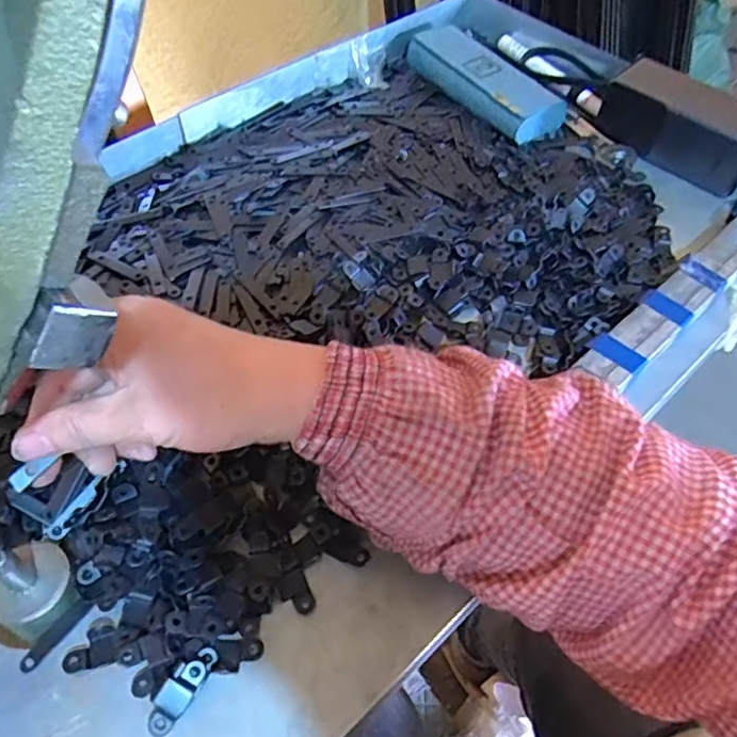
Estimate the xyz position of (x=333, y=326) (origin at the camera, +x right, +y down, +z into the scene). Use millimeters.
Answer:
(-23, -27, 401)

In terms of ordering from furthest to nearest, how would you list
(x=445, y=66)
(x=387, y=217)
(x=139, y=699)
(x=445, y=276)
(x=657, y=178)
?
(x=445, y=66) → (x=657, y=178) → (x=387, y=217) → (x=445, y=276) → (x=139, y=699)

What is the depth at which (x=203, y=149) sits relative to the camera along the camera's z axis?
0.507 m

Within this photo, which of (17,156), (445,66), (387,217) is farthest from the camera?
(445,66)

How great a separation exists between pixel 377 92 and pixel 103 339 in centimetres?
47.9

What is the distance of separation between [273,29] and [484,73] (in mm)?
967

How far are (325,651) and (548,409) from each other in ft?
0.513

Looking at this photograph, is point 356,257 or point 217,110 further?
point 217,110

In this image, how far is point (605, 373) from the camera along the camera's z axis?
1.239 ft

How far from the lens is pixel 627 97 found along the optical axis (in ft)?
1.669

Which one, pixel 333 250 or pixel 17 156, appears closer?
pixel 17 156

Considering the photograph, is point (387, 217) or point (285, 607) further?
point (387, 217)

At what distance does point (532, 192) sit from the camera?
1.599ft

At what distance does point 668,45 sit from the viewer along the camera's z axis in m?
1.504

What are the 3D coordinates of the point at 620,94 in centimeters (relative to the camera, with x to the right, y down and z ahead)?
(20.5, -22.3, 51.1)

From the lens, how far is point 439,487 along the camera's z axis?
0.842 feet

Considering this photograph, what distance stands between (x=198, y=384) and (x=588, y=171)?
0.401m

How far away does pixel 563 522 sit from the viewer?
0.887 feet

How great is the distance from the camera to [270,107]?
0.541 m

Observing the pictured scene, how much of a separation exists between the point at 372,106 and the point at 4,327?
0.462 m

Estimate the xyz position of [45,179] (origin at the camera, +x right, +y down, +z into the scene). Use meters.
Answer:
(-0.074, -0.043, 0.144)

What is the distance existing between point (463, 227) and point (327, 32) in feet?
3.821

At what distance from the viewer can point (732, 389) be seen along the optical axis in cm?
161.2
